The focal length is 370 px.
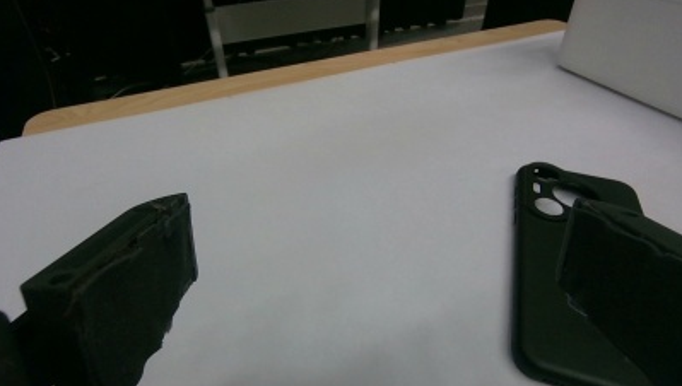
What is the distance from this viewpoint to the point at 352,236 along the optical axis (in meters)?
0.235

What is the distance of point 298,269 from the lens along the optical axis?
0.708 feet

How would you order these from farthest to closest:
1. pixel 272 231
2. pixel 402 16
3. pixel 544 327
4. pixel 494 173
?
pixel 402 16 > pixel 494 173 > pixel 272 231 > pixel 544 327

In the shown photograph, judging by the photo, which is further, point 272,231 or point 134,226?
point 272,231

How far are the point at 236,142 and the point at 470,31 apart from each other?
255.7cm

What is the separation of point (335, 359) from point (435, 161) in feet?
0.584

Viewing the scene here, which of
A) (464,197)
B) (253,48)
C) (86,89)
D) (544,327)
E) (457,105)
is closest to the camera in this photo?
(544,327)

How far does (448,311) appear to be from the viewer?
19.5 centimetres

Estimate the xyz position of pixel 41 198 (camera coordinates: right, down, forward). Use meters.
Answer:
(-0.212, 0.004, 0.261)

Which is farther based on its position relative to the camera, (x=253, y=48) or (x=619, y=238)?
(x=253, y=48)

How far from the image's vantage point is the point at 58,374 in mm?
58

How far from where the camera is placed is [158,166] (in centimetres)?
29.1

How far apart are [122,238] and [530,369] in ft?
0.562

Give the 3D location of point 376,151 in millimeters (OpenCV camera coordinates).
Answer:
(30, -35, 308)

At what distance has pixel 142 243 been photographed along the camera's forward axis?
7.0 cm

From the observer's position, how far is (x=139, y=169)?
288mm

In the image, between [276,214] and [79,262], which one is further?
[276,214]

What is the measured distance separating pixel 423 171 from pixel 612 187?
0.130 meters

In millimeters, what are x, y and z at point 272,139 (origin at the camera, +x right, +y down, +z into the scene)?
(-59, -46, 321)

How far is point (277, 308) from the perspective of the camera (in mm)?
196

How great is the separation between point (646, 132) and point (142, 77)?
1.832 m

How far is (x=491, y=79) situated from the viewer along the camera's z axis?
417mm

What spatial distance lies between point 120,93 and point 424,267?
1956 millimetres
